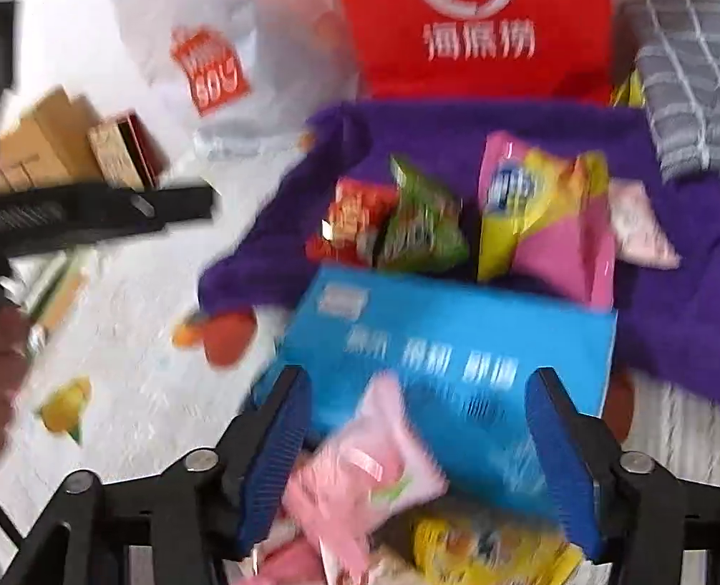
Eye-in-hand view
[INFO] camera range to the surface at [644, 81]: 26.6 centimetres
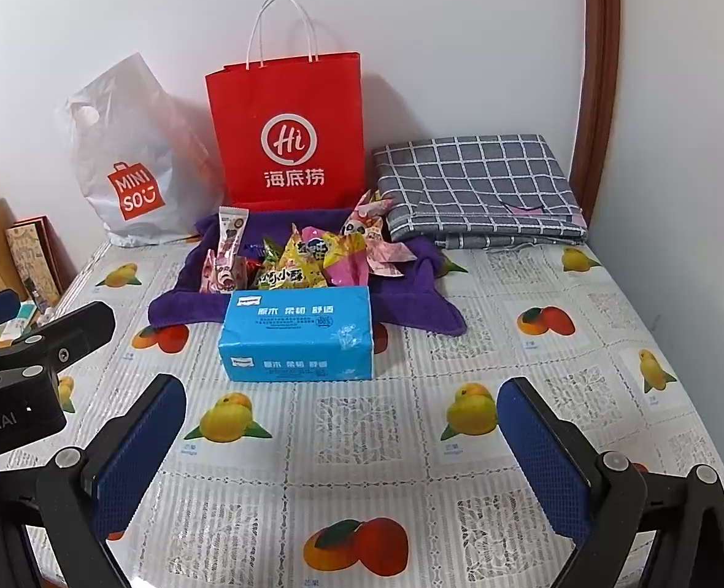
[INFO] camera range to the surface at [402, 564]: 24.5 centimetres
